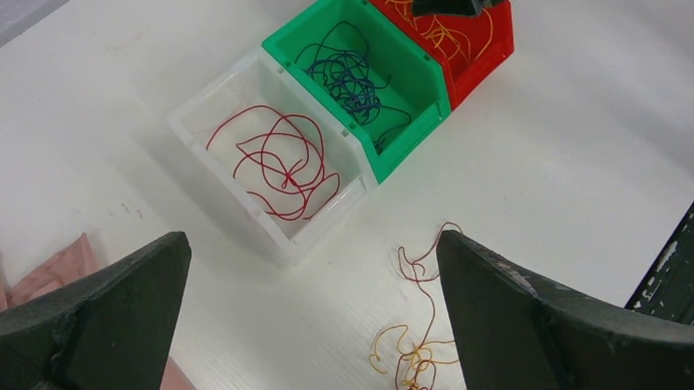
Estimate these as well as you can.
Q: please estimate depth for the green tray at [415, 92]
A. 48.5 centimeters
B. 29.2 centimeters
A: A
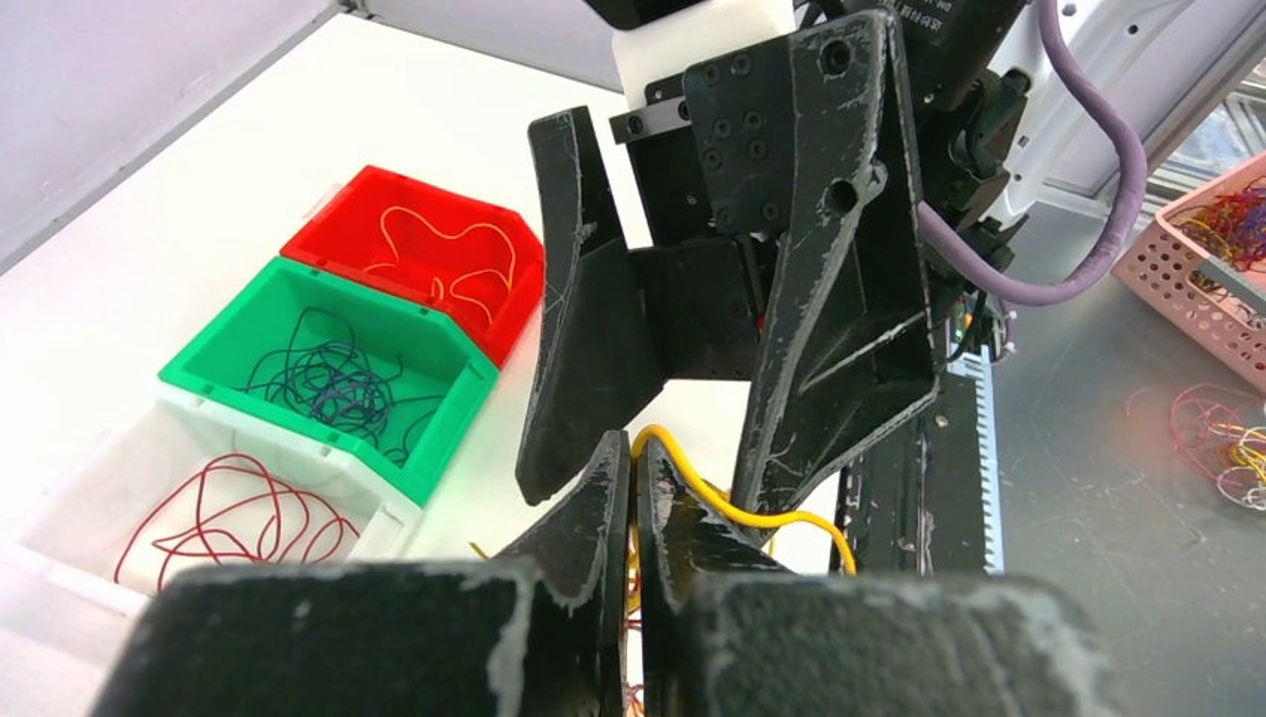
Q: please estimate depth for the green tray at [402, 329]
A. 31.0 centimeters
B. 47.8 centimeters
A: B
